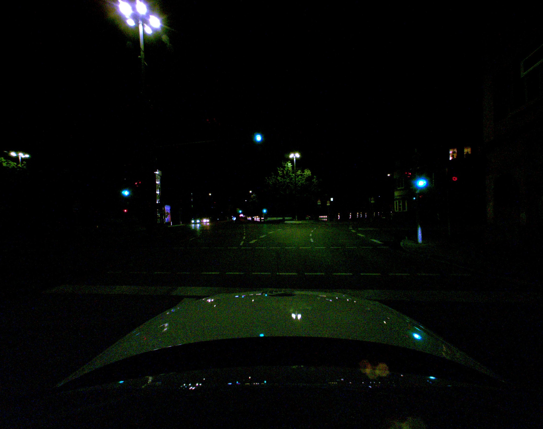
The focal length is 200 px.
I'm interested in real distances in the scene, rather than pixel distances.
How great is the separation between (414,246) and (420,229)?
8735 millimetres

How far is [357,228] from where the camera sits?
59.8ft

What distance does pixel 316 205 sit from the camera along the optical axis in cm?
4277

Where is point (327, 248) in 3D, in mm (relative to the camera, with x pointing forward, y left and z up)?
(9039, -2344, -1543)

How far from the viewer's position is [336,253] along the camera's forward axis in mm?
7742

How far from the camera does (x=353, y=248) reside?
874cm

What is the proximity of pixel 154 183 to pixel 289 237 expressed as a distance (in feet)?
220

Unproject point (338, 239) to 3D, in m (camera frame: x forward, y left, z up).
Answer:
(11.81, -3.67, -1.51)

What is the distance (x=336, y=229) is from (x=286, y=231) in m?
4.49

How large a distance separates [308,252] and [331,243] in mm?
2750

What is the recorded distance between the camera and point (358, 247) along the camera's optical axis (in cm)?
899

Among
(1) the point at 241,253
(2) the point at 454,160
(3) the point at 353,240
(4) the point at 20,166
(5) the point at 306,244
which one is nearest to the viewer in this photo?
(1) the point at 241,253

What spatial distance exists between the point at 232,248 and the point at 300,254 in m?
3.50

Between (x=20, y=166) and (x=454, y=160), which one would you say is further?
(x=20, y=166)

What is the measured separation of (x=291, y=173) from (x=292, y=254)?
113ft

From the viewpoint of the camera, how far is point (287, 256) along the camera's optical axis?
7.49 meters

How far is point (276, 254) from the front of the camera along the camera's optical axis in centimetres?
790

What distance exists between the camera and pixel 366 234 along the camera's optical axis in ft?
46.1

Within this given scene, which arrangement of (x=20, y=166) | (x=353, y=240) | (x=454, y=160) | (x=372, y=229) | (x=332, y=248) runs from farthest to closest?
(x=20, y=166)
(x=454, y=160)
(x=372, y=229)
(x=353, y=240)
(x=332, y=248)

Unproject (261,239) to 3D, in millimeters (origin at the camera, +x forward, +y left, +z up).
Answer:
(12840, 869, -1634)

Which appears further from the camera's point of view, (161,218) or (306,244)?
(161,218)

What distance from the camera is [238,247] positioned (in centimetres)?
967

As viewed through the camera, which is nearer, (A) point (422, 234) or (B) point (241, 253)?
(B) point (241, 253)
